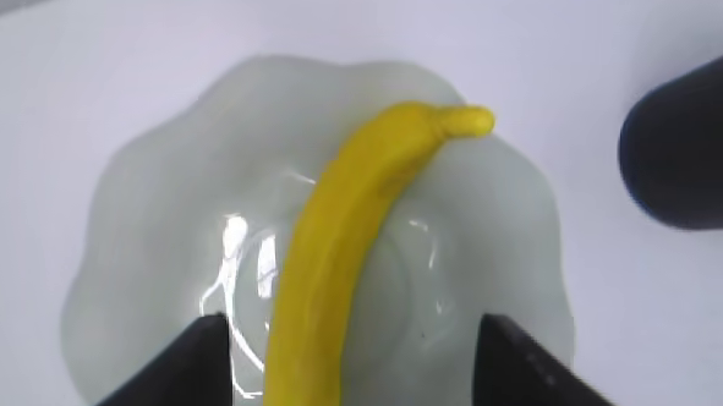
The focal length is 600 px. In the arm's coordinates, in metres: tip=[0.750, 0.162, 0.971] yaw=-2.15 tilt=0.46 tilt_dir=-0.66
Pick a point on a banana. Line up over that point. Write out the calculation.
Banana: at (333, 291)
Going straight down, the gripper lands at: (332, 293)
Offset right in the image ≈ 0.000 m
Offset up in the image ≈ 0.001 m
Image right, in the arm's axes = (cos(yaw), sin(yaw)) = (cos(-2.15), sin(-2.15)) = (-0.547, -0.837)
Image up, in the arm's axes = (-sin(yaw), cos(yaw)) = (0.837, -0.547)
Move = offset right × image right + offset up × image up = 0.000 × (-0.547, -0.837) + 0.001 × (0.837, -0.547) = (0.001, -0.001) m
Target = tip + move = (0.750, 0.162) + (0.001, -0.001) = (0.751, 0.161) m
Distance to move = √(0.001² + (-0.001)²) = 0.001 m
Lined up before the move (within 0.02 m)? 0.001 < 0.02, so yes
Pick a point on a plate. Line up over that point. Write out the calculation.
Plate: at (154, 232)
Going straight down, the gripper lands at: (332, 293)
Offset right in the image ≈ -0.084 m
Offset up in the image ≈ 0.029 m
Image right, in the arm's axes = (cos(yaw), sin(yaw)) = (cos(-2.15), sin(-2.15)) = (-0.547, -0.837)
Image up, in the arm's axes = (-sin(yaw), cos(yaw)) = (0.837, -0.547)
Move = offset right × image right + offset up × image up = -0.084 × (-0.547, -0.837) + 0.029 × (0.837, -0.547) = (0.070, 0.054) m
Target = tip + move = (0.750, 0.162) + (0.070, 0.054) = (0.820, 0.216) m
Distance to move = √(0.070² + 0.054²) = 0.088 m
Lined up before the move (within 0.02 m)? 0.088 ≥ 0.02, so no
